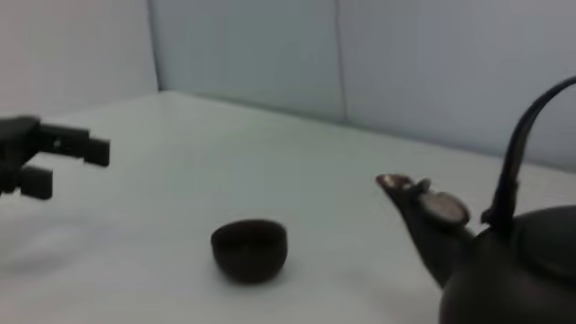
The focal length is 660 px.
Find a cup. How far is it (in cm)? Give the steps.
Location: (248, 248)
Edge pixels: (213, 255), (286, 249)
Size in the image = √((286 - 213)² + (255 - 249)²) = 73 px
Physical size ≈ 4.8 cm
Depth = focal length × physical size / size in the image = 660 × 4.8 / 73 = 43.4 cm
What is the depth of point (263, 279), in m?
0.43
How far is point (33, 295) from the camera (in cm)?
45.5
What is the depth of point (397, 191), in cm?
35.5
